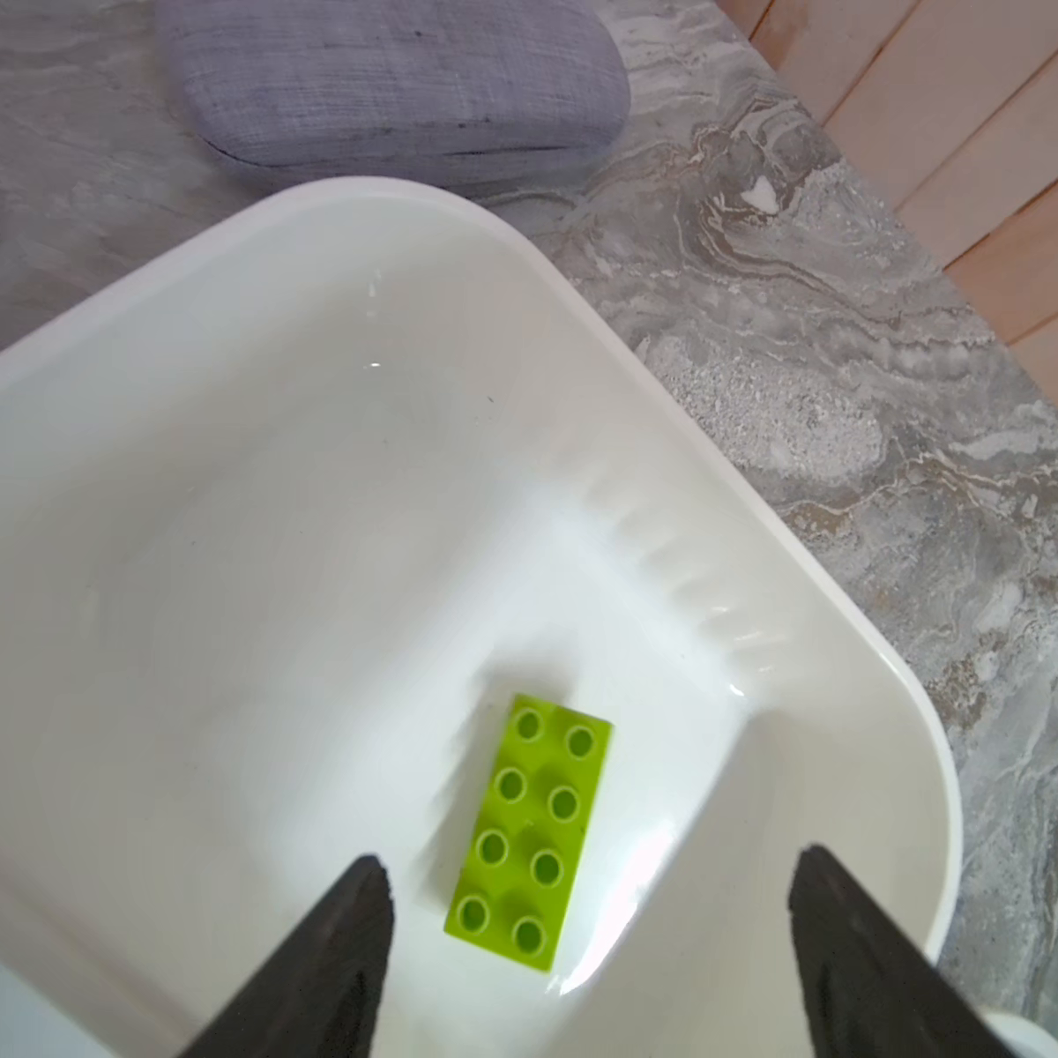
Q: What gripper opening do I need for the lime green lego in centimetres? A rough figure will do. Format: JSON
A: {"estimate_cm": 3}
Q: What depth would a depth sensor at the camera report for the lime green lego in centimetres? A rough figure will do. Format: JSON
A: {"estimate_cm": 17}
